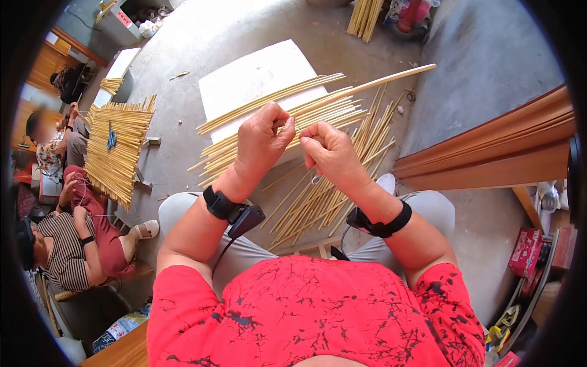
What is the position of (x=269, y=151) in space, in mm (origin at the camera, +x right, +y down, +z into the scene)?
(-35, -41, 257)

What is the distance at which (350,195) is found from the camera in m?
0.260

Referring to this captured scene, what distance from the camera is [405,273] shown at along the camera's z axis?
284 mm

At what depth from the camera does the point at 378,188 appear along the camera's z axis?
24.9 centimetres

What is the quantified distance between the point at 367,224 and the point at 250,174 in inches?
7.90

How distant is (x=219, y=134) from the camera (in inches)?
22.52

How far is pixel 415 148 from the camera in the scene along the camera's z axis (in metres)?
0.620

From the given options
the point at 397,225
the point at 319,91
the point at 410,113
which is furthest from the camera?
the point at 410,113

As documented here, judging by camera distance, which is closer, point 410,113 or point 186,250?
point 186,250

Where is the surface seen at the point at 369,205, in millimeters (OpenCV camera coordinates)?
(106, 35, 252)

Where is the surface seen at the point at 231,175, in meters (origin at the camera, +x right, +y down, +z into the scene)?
(-0.094, -0.008, 0.271)

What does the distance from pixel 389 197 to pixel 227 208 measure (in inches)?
9.71

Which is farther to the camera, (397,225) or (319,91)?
(319,91)

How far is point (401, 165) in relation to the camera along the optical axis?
2.318ft

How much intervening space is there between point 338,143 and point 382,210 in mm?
114

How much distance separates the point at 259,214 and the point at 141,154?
1.022m

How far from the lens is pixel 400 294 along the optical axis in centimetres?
19.0

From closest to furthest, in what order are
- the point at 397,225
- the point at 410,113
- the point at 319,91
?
the point at 397,225 < the point at 319,91 < the point at 410,113

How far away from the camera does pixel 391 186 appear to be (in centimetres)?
71.7

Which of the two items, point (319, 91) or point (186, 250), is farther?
point (319, 91)

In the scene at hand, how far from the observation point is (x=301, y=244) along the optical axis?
2.480 ft

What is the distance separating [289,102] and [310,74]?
0.430 feet

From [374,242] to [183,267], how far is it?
0.412 meters
